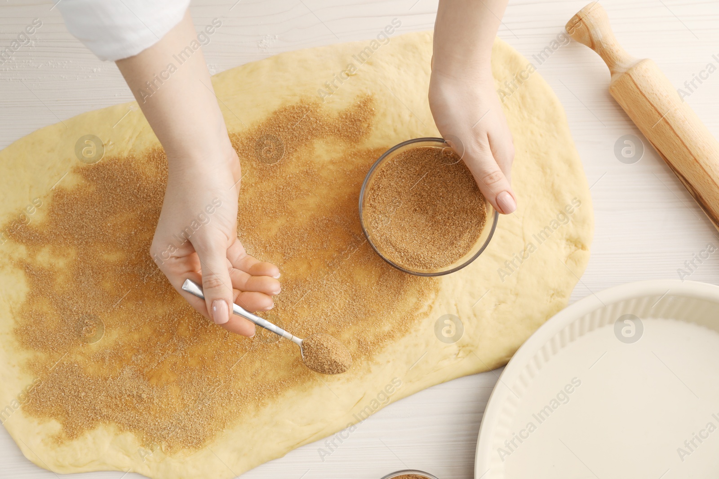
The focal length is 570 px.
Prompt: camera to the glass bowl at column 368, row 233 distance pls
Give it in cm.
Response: 42.2 centimetres

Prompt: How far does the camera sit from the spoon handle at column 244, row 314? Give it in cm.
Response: 41.5 centimetres

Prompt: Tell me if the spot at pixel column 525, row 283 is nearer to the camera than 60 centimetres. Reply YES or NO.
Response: YES

